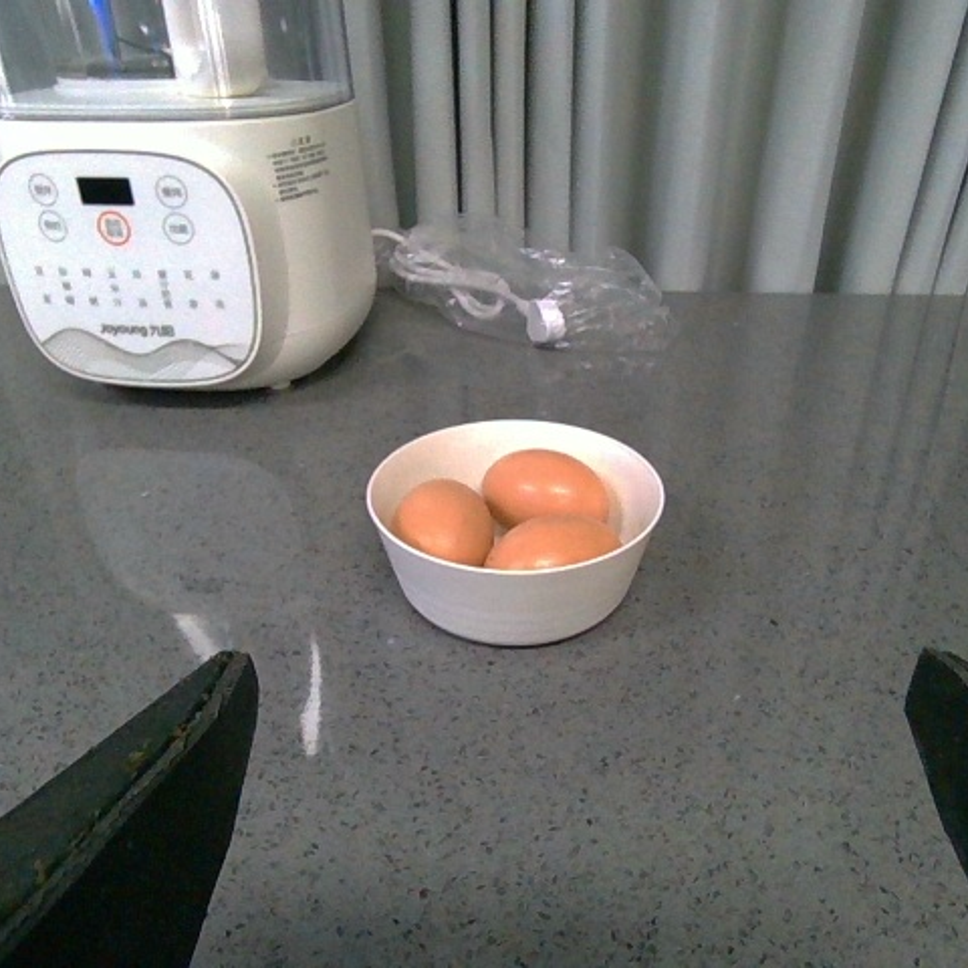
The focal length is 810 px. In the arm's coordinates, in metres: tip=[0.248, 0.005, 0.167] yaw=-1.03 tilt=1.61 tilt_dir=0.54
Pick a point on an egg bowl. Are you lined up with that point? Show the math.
Egg bowl: pixel (489, 606)
Going straight down, the gripper lands: below the picture
Error right in the picture ≈ -0.016 m
Error up in the picture ≈ 0.154 m
Picture right, in the arm's axes = (cos(yaw), sin(yaw)) = (cos(-1.03), sin(-1.03)) = (0.515, -0.857)
Picture up, in the arm's axes = (-sin(yaw), cos(yaw)) = (0.857, 0.515)
Move = error right × picture right + error up × picture up = -0.016 × (0.515, -0.857) + 0.154 × (0.857, 0.515) = (0.124, 0.093) m
New position = tip + move = (0.248, 0.005) + (0.124, 0.093) = (0.372, 0.098) m
Distance to move = √(0.124² + 0.093²) = 0.155 m
Lined up (within 0.02 m)? 0.155 ≥ 0.02, so no
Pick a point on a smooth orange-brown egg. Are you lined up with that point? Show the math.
Smooth orange-brown egg: pixel (551, 539)
Going straight down, the gripper lands: below the picture
Error right in the picture ≈ 0.008 m
Error up in the picture ≈ 0.173 m
Picture right, in the arm's axes = (cos(yaw), sin(yaw)) = (cos(-1.03), sin(-1.03)) = (0.515, -0.857)
Picture up, in the arm's axes = (-sin(yaw), cos(yaw)) = (0.857, 0.515)
Move = error right × picture right + error up × picture up = 0.008 × (0.515, -0.857) + 0.173 × (0.857, 0.515) = (0.152, 0.082) m
New position = tip + move = (0.248, 0.005) + (0.152, 0.082) = (0.400, 0.087) m
Distance to move = √(0.152² + 0.082²) = 0.173 m
Lined up (within 0.02 m)? 0.173 ≥ 0.02, so no
